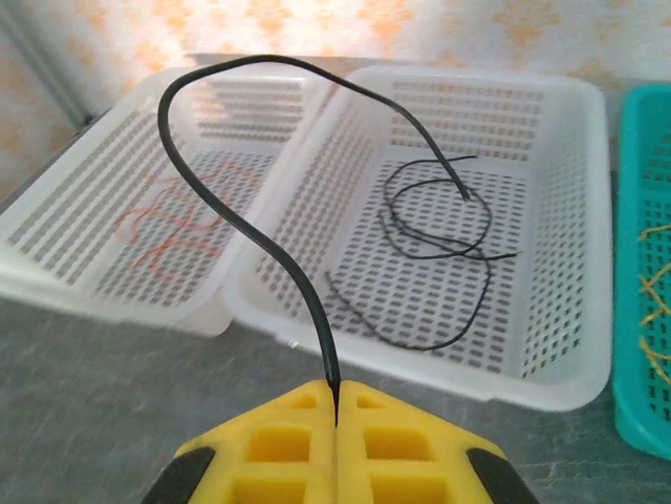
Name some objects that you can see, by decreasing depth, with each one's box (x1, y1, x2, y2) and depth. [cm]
1. white plastic basket: [0, 64, 330, 335], 48.4 cm
2. white plastic basket: [223, 66, 611, 411], 31.5 cm
3. teal plastic basket: [613, 85, 671, 460], 21.8 cm

